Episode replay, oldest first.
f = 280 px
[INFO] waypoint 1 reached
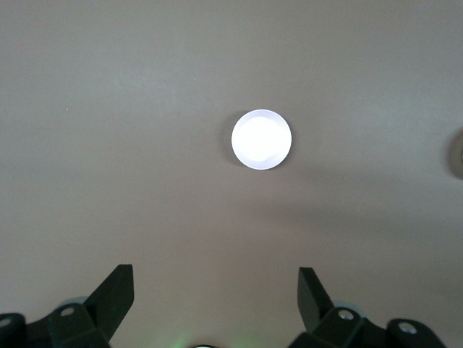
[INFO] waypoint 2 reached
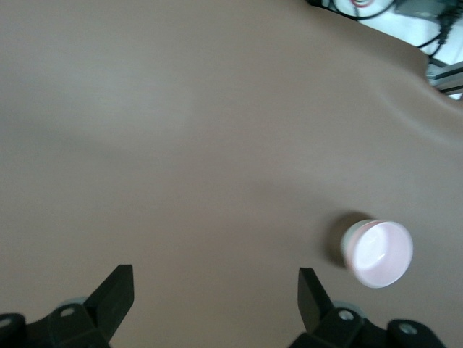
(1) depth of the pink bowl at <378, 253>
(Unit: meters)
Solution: The pink bowl at <378, 253> sits about 0.531 m away.
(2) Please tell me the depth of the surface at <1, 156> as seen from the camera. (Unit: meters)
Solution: Somewhere near 0.512 m.
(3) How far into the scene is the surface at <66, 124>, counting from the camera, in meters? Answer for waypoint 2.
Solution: Its depth is about 0.508 m.
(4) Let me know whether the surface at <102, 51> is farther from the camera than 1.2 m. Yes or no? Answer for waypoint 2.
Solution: no
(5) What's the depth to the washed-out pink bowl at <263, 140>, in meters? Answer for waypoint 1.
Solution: About 0.591 m from the camera.
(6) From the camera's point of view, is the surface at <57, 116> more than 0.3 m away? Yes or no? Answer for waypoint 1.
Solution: yes
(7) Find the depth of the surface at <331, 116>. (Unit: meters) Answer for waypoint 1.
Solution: I'd estimate 0.589 m.
